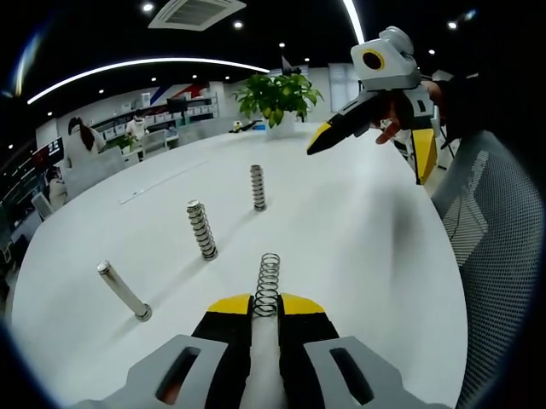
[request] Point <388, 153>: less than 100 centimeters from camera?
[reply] yes
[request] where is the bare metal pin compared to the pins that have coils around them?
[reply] it's to the left of them, on the same table.
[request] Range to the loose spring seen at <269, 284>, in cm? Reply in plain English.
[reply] The loose spring seen at <269, 284> sits about 13.5 centimeters away.
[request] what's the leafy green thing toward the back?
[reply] a potted plant
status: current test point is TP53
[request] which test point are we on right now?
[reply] the current test point is TP53.
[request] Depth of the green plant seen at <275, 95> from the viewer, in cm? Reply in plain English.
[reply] About 65.0 centimeters from the camera.
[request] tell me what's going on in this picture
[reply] a gripper is reaching toward a metal spring on a white table with some metal pins standing on it, while a second gripper is held up on the right in an office.
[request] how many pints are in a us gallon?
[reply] there are 8 pints in a us gallon.
